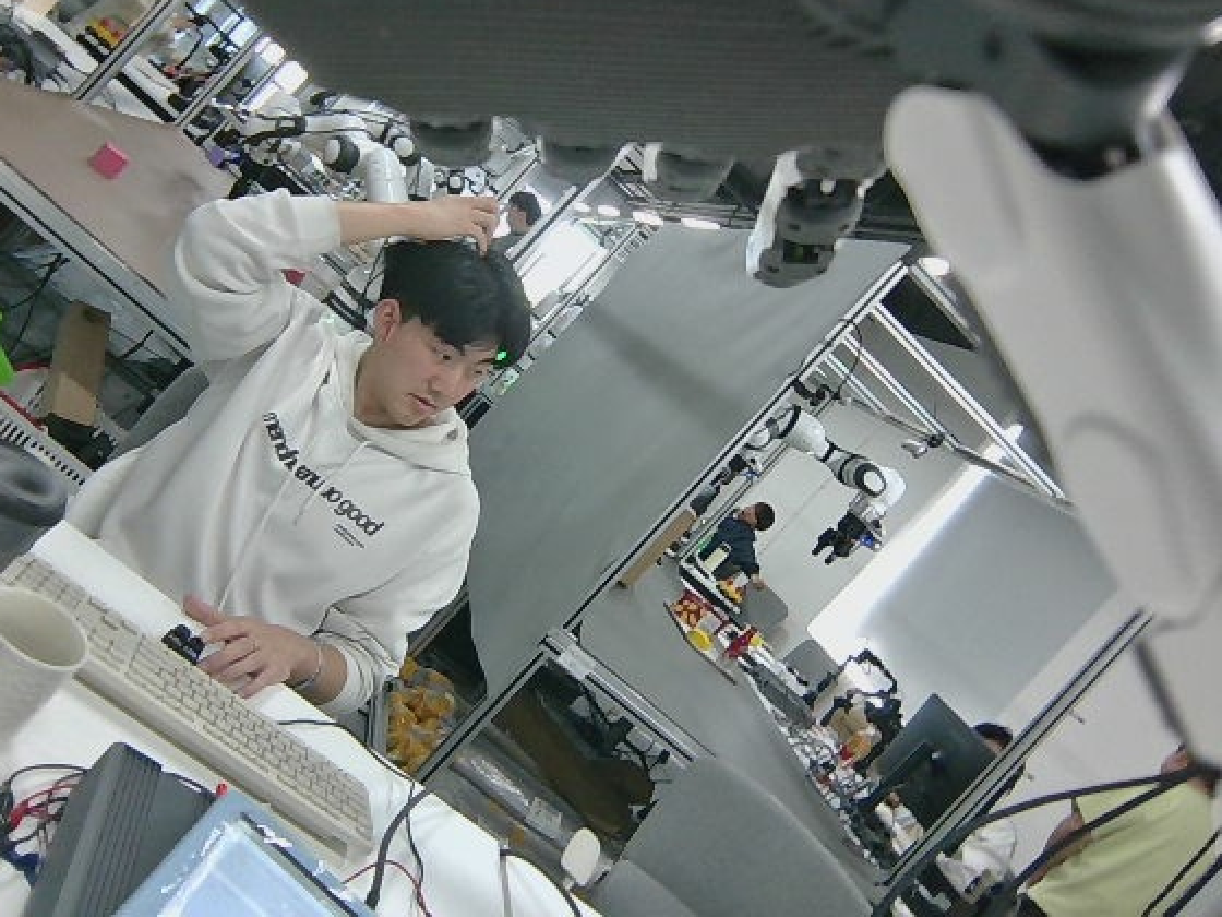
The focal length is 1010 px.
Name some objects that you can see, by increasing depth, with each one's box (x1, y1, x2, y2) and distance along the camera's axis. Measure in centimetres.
- white keyboard: [2, 557, 373, 865]; 93.0 cm
- gray office chair: [589, 758, 871, 917]; 182.8 cm
- pink block: [89, 142, 129, 179]; 257.4 cm

